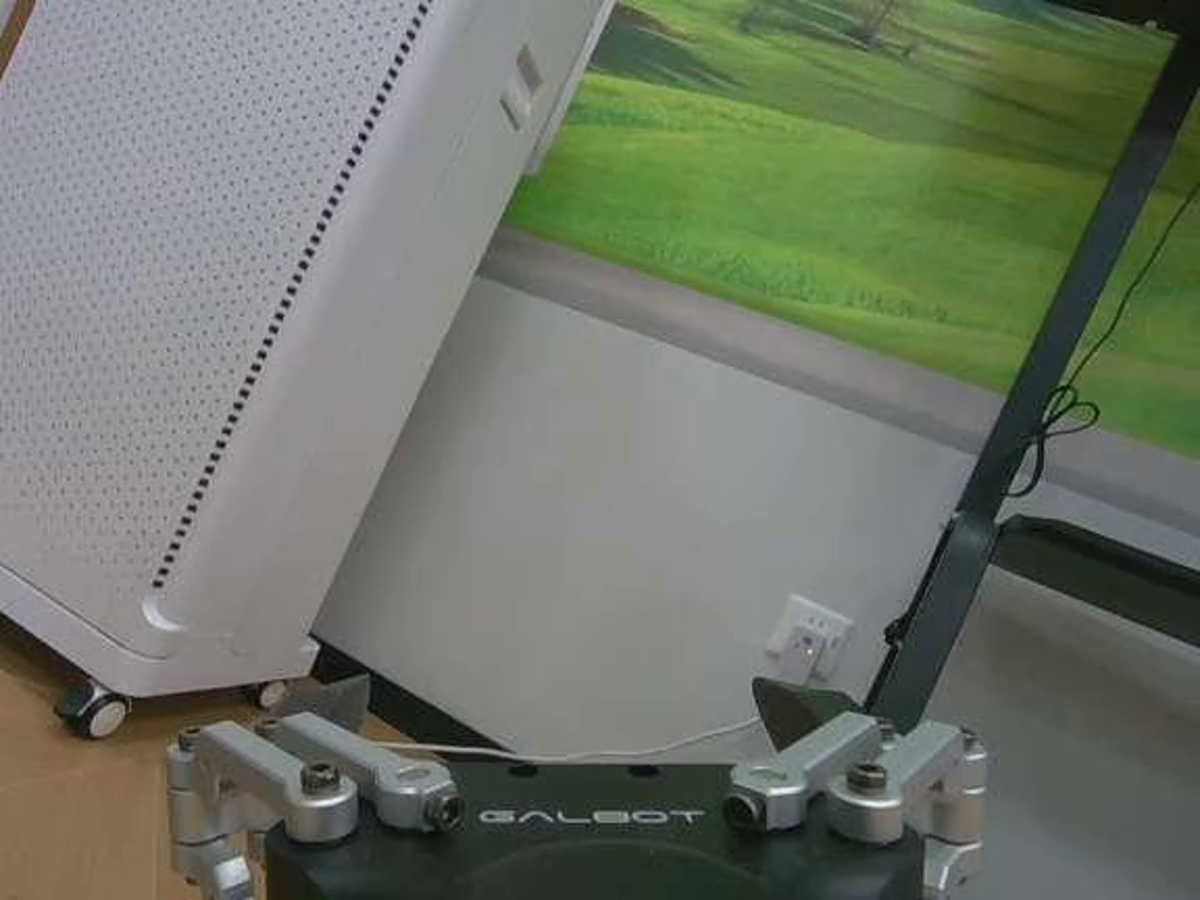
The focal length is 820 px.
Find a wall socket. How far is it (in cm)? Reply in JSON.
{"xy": [809, 636], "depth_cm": 103.8}
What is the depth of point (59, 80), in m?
0.935
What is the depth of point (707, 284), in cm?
116.9
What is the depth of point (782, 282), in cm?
113.6
